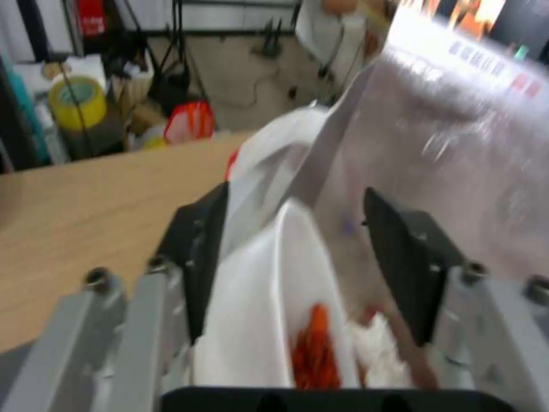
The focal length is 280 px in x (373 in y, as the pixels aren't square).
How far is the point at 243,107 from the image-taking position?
2.28m

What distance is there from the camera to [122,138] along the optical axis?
2.688 ft

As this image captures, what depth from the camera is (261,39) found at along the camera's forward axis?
10.085 ft

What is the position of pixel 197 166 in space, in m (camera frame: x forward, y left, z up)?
(0.594, 0.166, 0.066)

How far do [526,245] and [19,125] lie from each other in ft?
2.80

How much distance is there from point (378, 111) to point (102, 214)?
17.91 inches

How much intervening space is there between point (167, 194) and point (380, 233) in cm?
48.7

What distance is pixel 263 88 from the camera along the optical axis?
2.50 meters

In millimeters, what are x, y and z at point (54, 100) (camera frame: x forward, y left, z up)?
(724, 581, 212)

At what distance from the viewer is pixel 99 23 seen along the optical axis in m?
2.14

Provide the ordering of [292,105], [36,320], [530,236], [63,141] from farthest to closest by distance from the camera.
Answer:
[292,105], [63,141], [36,320], [530,236]

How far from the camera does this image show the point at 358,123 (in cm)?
33.8

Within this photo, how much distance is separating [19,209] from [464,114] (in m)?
0.64

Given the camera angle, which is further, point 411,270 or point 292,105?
point 292,105

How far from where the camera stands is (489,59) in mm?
272

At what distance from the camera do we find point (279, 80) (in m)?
2.65

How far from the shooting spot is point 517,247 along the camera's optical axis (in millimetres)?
266

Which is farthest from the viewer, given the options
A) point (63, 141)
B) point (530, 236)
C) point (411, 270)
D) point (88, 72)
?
point (88, 72)

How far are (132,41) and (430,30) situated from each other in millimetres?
2404

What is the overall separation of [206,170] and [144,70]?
163.3 cm

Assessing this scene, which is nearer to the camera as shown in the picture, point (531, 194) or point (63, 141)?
point (531, 194)

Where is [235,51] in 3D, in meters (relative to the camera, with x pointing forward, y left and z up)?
(2.785, 0.395, 1.180)

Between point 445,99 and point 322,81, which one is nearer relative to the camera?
point 445,99
